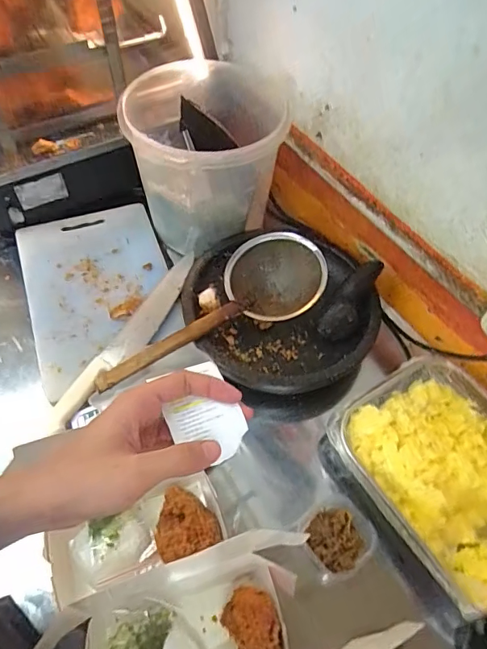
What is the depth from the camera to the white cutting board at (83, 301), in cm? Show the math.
Edges: (19, 228), (56, 402)
Physical span across the view ~ 28.9 cm
Apparent span = sqrt((56 - 19)**2 + (402 - 228)**2) = 178 px
Focal length ~ 470 px
Depth = focal length * physical span / apparent span = 470 * 28.9 / 178 = 76.3 cm
